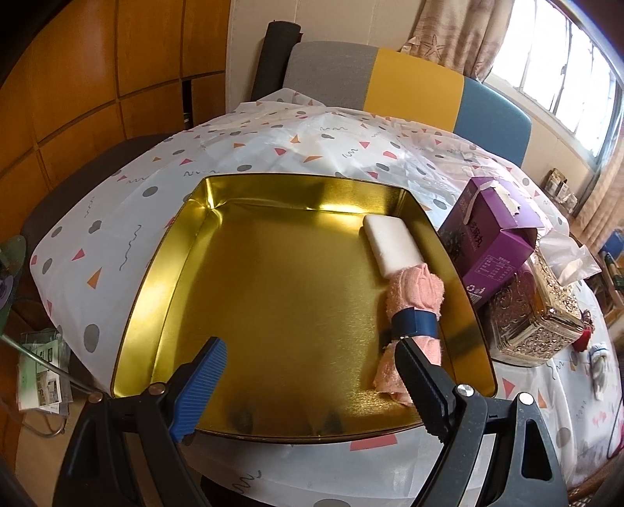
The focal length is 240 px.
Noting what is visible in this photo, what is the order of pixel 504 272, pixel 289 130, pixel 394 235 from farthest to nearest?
1. pixel 289 130
2. pixel 394 235
3. pixel 504 272

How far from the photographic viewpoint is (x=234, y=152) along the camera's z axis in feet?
1.381

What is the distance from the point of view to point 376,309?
0.227 m

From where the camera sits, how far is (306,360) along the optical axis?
18.8cm

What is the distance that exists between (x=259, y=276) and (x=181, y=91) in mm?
1210

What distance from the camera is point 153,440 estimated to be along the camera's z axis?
0.044 meters

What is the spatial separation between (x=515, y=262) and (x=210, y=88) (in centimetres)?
151.5

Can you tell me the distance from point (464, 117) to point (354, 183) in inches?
33.65

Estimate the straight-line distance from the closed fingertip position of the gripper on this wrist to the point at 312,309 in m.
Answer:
0.091

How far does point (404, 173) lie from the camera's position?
461 millimetres

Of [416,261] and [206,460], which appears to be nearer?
[206,460]

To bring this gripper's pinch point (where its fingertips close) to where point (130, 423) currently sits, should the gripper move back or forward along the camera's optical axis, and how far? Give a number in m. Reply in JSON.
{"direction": "back", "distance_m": 0.078}

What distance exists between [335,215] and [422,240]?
0.393 feet

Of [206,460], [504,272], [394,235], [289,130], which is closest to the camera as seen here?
[206,460]

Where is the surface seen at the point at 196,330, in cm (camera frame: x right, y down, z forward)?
(-10.1, 5.2, 19.4)

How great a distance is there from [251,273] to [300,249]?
0.206ft

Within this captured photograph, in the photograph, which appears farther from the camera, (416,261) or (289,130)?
(289,130)

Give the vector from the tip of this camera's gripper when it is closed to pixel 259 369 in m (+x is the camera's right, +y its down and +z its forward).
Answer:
(-0.040, 0.044, 0.048)

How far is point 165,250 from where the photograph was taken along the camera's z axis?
0.197 meters

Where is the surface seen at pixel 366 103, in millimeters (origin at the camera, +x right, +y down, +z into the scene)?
(229, -689, 779)

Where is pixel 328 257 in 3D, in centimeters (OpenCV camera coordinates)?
(2.0, -1.7, 26.6)

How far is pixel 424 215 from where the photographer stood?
261mm

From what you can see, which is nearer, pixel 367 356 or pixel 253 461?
pixel 253 461

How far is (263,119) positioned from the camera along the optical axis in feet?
2.059

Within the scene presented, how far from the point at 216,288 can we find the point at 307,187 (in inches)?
6.80

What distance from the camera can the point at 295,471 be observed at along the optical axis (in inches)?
5.09

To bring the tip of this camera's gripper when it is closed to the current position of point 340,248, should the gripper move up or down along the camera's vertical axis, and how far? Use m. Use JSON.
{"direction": "up", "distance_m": 0.063}
